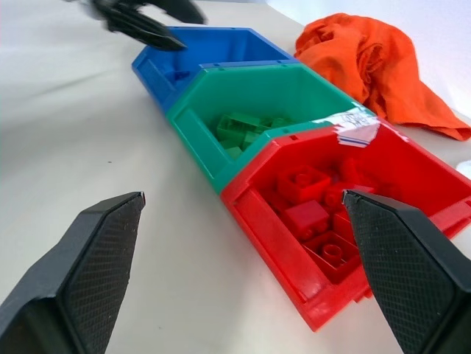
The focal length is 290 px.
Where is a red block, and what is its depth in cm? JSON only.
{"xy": [306, 219], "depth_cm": 21.0}
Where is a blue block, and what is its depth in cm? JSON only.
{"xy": [152, 68], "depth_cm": 34.4}
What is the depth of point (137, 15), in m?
0.274
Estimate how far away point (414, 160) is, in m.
0.268
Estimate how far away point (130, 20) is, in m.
0.273
